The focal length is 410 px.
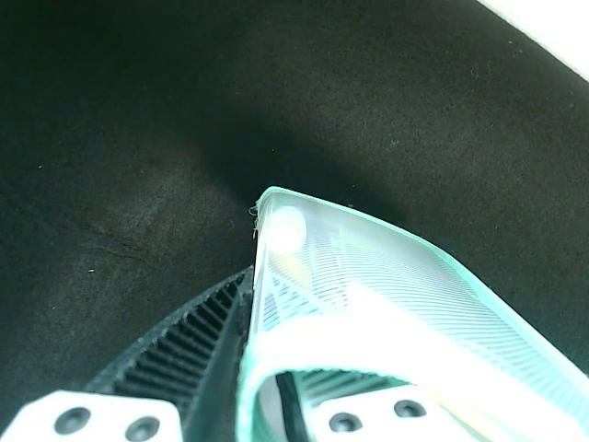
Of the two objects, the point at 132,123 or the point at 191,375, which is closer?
the point at 191,375

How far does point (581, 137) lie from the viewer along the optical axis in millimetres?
217

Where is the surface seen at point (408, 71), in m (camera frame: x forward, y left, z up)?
(0.204, -0.055, 0.072)

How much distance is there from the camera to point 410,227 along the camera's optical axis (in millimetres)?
214

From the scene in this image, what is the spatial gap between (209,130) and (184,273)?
0.230 feet

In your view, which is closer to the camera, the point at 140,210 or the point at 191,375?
the point at 191,375

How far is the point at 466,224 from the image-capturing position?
0.216m

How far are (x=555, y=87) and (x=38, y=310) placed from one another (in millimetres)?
278

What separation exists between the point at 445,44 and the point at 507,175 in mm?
73

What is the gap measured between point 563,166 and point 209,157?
0.597ft

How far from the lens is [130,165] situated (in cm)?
19.5

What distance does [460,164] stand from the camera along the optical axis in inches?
8.34

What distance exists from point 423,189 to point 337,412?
0.158 m

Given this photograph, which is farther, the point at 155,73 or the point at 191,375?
the point at 155,73

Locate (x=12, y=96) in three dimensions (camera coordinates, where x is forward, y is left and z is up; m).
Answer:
(0.186, 0.126, 0.055)

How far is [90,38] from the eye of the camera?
18.6 centimetres

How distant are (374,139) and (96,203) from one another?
137 mm

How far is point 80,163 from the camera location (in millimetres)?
192

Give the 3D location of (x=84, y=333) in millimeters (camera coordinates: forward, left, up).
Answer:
(203, 102, -56)

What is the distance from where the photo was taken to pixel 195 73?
0.193 metres

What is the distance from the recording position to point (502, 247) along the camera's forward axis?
220 mm
